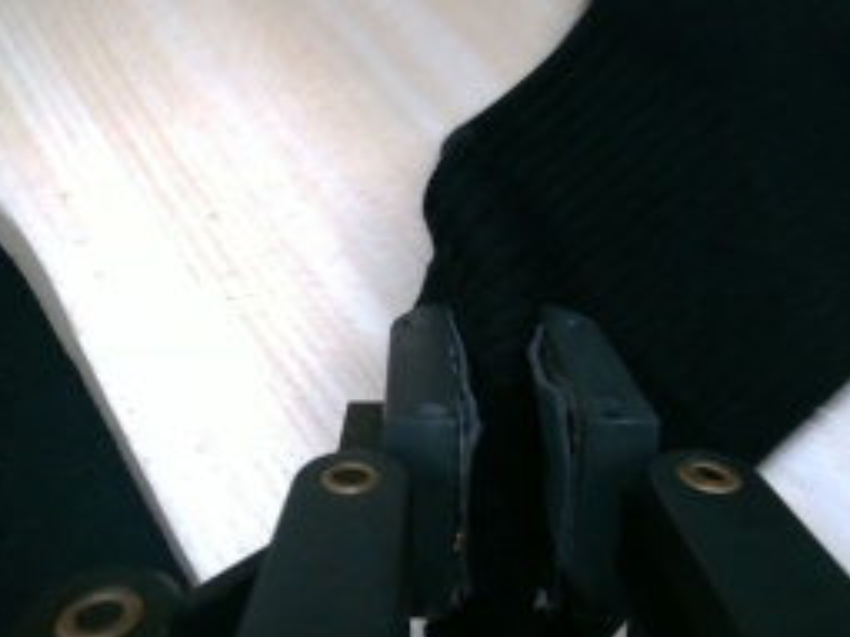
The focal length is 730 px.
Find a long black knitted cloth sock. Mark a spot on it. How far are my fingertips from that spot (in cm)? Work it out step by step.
Where the fingertips would meet: at (482, 361), depth ≈ 11.2 cm
Long black knitted cloth sock: at (811, 141), depth ≈ 11.2 cm
Forward = object depth - fingertip depth = 11.2 - 11.2 = 0.0 cm
Right of the fingertips ≈ 5.1 cm
Down from the fingertips ≈ -3.4 cm
Total distance = sqrt(forward^2 + right^2 + down^2) = sqrt(0.0^2 + 5.1^2 + (-3.4)^2) = 6.1 cm
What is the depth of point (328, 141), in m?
0.13
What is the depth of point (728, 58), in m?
0.12
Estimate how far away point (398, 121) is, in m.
0.13
